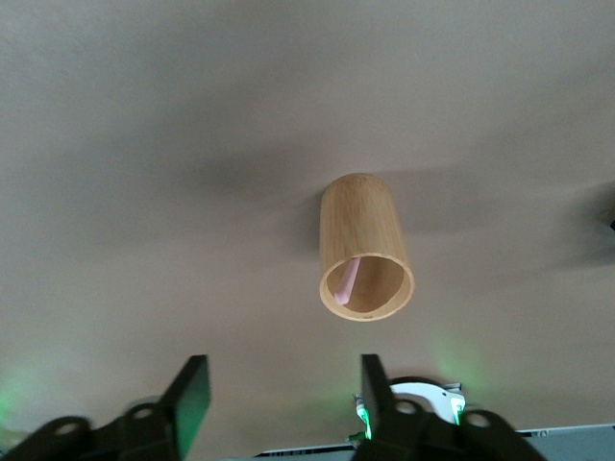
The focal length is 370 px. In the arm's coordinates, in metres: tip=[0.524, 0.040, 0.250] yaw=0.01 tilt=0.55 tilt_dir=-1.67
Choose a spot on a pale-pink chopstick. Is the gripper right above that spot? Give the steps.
Pale-pink chopstick: at (348, 279)
Where the gripper would land: (312, 135)
Error right in the image: about 0.039 m
Error up in the image: about -0.108 m
Image right, in the arm's axes = (cos(yaw), sin(yaw)) = (cos(0.01), sin(0.01)) = (1.000, 0.010)
Image up, in the arm's axes = (-sin(yaw), cos(yaw)) = (-0.010, 1.000)
Move = error right * image right + error up * image up = 0.039 * (1.000, 0.010) + (-0.108) * (-0.010, 1.000) = (0.040, -0.108) m
New position = tip + move = (0.524, 0.040) + (0.040, -0.108) = (0.564, -0.068) m
Length of the move = sqrt(0.040^2 + (-0.108)^2) = 0.115 m
Lined up (within 0.02 m)? 0.115 >= 0.02, so no
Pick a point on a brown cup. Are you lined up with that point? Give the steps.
Brown cup: at (364, 245)
Where the gripper would land: (312, 135)
Error right in the image: about 0.047 m
Error up in the image: about -0.042 m
Image right, in the arm's axes = (cos(yaw), sin(yaw)) = (cos(0.01), sin(0.01)) = (1.000, 0.010)
Image up, in the arm's axes = (-sin(yaw), cos(yaw)) = (-0.010, 1.000)
Move = error right * image right + error up * image up = 0.047 * (1.000, 0.010) + (-0.042) * (-0.010, 1.000) = (0.047, -0.042) m
New position = tip + move = (0.524, 0.040) + (0.047, -0.042) = (0.571, -0.002) m
Length of the move = sqrt(0.047^2 + (-0.042)^2) = 0.063 m
Lined up (within 0.02 m)? 0.063 >= 0.02, so no
